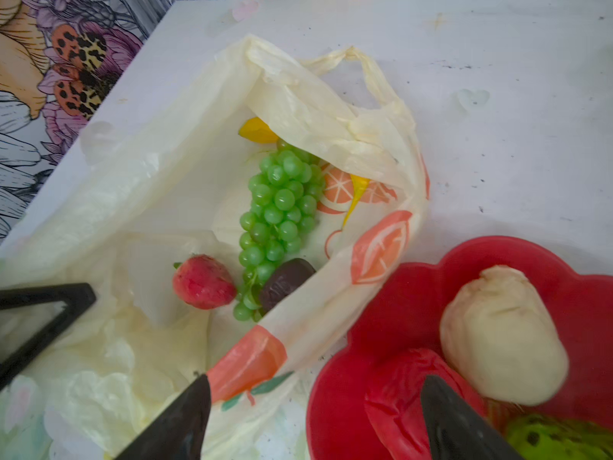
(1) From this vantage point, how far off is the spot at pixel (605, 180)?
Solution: 8.9 in
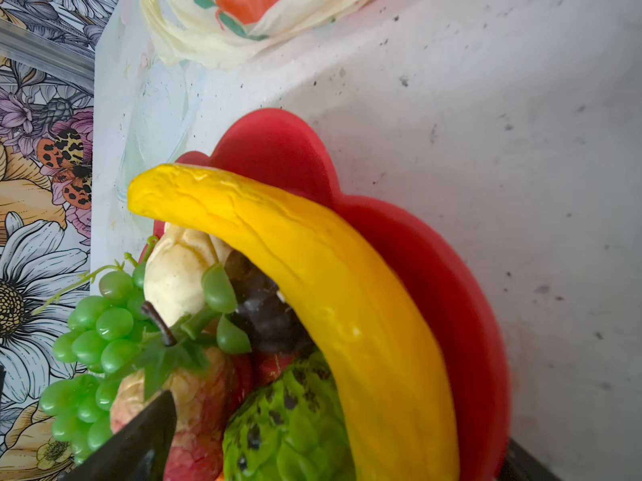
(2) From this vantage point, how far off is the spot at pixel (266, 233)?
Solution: 3.0 in
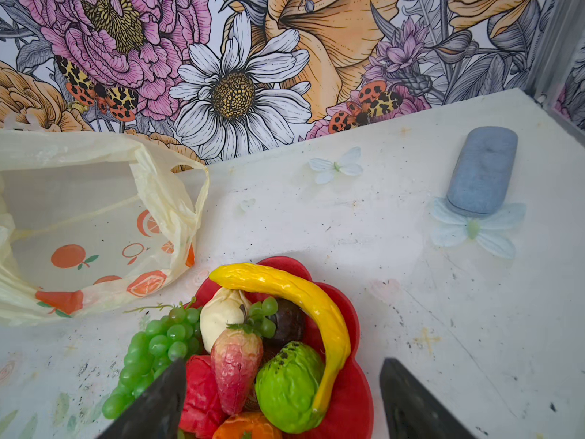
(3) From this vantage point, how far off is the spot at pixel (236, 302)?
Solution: 11.3 in
